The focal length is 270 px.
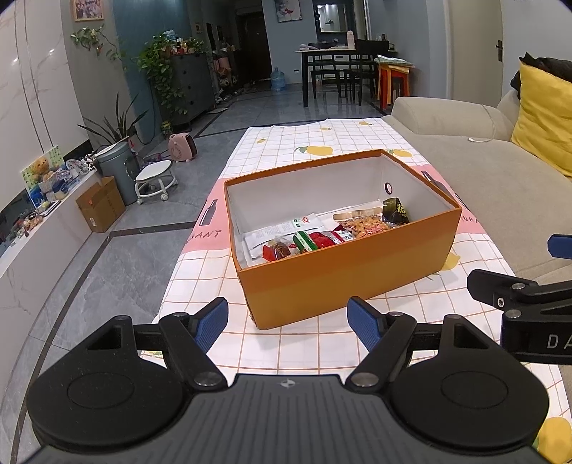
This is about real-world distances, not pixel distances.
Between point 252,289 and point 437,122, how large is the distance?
3.286 feet

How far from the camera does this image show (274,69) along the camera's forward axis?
13.201ft

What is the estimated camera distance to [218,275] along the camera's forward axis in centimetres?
40.9

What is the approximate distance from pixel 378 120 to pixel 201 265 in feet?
3.012

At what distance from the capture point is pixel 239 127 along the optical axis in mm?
2533

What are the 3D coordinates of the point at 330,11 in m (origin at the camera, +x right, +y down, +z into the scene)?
(0.802, -4.204, 3.552)

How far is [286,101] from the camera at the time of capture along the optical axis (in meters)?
3.304

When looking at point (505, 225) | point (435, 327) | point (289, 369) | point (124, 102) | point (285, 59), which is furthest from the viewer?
point (285, 59)

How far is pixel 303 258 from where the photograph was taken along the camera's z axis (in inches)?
10.27

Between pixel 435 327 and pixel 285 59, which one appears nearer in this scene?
pixel 435 327

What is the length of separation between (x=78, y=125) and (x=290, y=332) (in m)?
2.085

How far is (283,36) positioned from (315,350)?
506.8 centimetres

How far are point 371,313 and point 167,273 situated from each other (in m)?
1.031

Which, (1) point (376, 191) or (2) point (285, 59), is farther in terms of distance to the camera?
(2) point (285, 59)

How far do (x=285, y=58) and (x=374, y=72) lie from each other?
2.201 m

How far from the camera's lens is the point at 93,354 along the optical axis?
0.192ft

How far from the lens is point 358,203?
502 millimetres

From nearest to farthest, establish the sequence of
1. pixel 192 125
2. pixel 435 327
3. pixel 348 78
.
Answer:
pixel 435 327
pixel 192 125
pixel 348 78

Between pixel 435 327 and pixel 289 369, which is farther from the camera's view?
pixel 289 369

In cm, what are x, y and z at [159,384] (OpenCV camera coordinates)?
(-3.2, 3.6, 5.4)

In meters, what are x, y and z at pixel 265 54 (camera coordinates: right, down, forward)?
(-0.442, -3.773, 4.489)

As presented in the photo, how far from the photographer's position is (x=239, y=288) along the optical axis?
0.382 meters

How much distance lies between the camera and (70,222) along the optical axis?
116.4 cm
